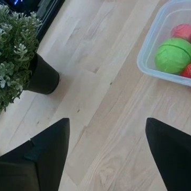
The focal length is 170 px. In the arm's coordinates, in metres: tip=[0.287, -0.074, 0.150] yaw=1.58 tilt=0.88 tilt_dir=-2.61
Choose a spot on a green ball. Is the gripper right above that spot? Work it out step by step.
Green ball: pixel (173, 54)
Where the gripper would land: (162, 148)
Error right in the picture ≈ 0.040 m
Error up in the picture ≈ 0.116 m
Picture right, in the arm's axes = (cos(yaw), sin(yaw)) = (cos(1.58), sin(1.58)) = (-0.009, 1.000)
Picture up, in the arm's axes = (-sin(yaw), cos(yaw)) = (-1.000, -0.009)
Move = error right × picture right + error up × picture up = 0.040 × (-0.009, 1.000) + 0.116 × (-1.000, -0.009) = (-0.116, 0.039) m
Goal = tip + move = (0.287, -0.074) + (-0.116, 0.039) = (0.171, -0.035) m
Length of the move = √((-0.116)² + 0.039²) = 0.122 m
Lined up (within 0.02 m)? 0.122 ≥ 0.02, so no
